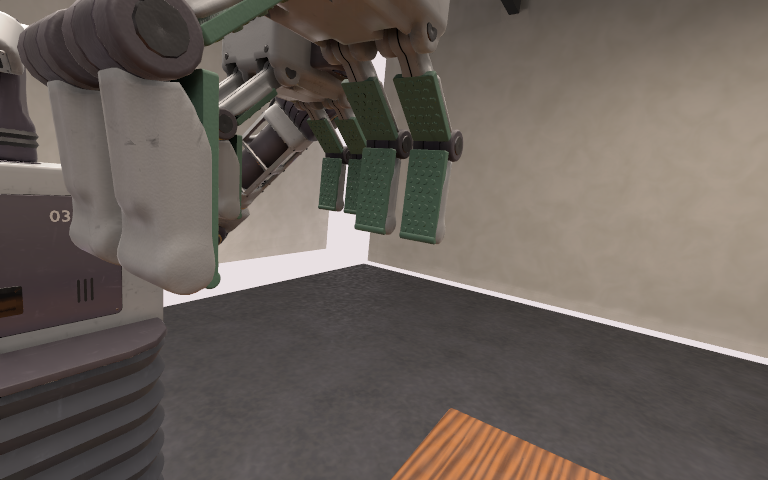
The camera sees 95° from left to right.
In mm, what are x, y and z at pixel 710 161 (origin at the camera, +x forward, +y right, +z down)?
(3885, 3606, -867)

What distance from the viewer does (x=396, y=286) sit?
16.640ft

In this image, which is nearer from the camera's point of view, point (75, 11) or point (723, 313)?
point (75, 11)

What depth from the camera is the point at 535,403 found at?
8.182 ft

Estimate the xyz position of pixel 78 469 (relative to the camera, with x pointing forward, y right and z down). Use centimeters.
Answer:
(48.5, -42.1, 31.7)

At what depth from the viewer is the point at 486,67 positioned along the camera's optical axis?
513.3 cm

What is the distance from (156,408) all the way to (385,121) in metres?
0.669

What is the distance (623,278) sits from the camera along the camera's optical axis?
440.7cm

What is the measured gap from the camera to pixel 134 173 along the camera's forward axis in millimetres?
67

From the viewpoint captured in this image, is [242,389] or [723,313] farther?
[723,313]

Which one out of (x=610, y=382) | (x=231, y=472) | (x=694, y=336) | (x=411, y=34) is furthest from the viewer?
(x=694, y=336)

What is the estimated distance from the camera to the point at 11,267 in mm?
461

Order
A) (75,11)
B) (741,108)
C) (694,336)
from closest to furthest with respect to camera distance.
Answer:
(75,11) < (741,108) < (694,336)

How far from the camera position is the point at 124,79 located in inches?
2.47

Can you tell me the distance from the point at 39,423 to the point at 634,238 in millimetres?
5229

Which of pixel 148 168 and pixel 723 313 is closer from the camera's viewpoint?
pixel 148 168

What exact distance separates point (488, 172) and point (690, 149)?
228.4cm

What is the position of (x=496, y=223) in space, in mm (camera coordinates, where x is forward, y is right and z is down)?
(5222, 1670, -245)

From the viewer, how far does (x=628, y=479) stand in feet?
6.157

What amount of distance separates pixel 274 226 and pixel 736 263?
20.359 ft

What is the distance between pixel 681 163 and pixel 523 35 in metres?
2.569

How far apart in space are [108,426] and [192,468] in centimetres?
151.9

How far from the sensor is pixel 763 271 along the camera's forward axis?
372.2 cm
